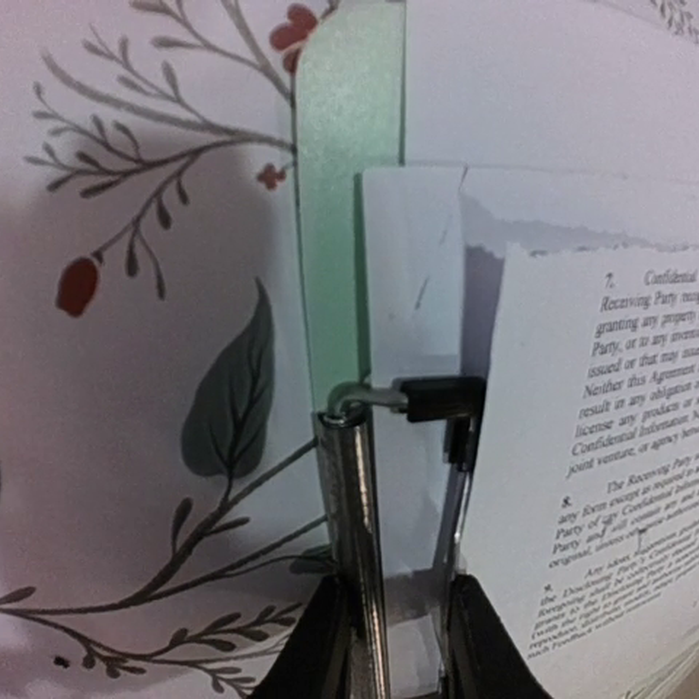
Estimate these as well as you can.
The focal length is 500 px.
<question>What about the pale green folder, within 0.2 m of the jaw tips?</question>
<answer>yep</answer>
